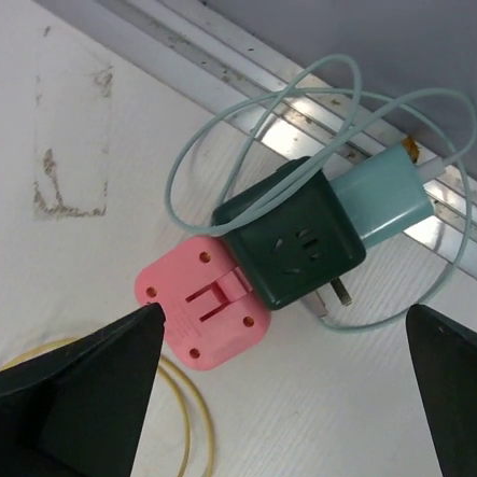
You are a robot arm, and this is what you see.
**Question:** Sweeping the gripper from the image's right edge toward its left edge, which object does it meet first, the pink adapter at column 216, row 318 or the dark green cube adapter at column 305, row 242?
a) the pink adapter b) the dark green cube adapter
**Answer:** b

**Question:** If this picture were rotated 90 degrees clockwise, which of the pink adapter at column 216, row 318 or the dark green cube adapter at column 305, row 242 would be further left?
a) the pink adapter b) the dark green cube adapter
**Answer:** a

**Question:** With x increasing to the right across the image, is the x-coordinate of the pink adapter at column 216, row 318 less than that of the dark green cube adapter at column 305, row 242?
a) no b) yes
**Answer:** b

